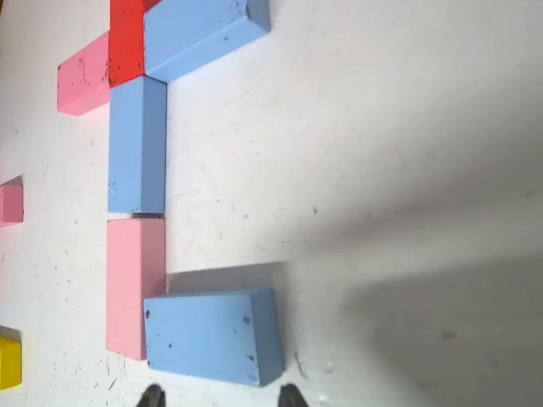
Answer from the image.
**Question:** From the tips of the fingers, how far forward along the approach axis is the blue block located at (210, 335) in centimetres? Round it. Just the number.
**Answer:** 3

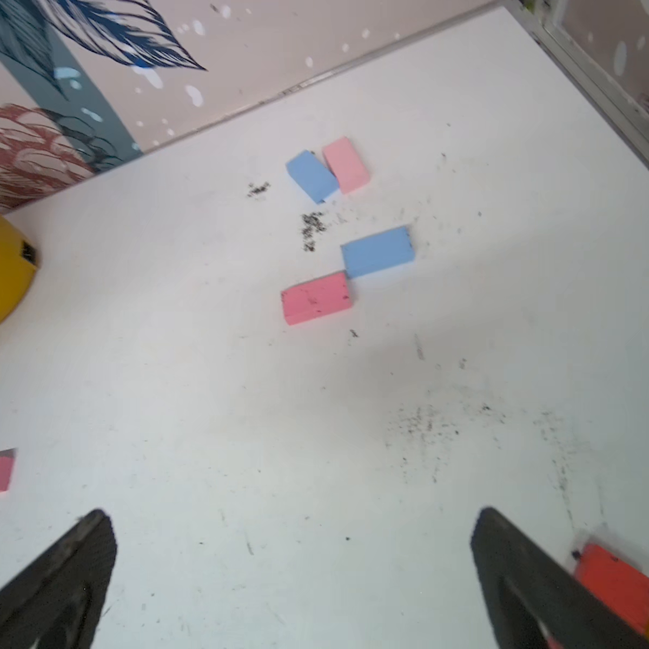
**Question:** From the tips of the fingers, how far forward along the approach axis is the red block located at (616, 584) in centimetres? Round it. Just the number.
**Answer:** 5

